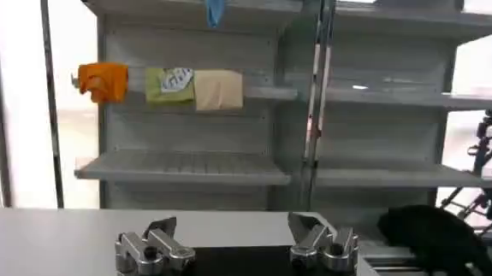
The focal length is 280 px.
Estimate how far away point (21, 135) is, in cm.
171.1
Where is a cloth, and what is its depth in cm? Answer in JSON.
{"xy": [103, 75], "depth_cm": 107.3}
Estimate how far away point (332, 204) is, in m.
1.652
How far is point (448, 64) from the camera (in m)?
1.577
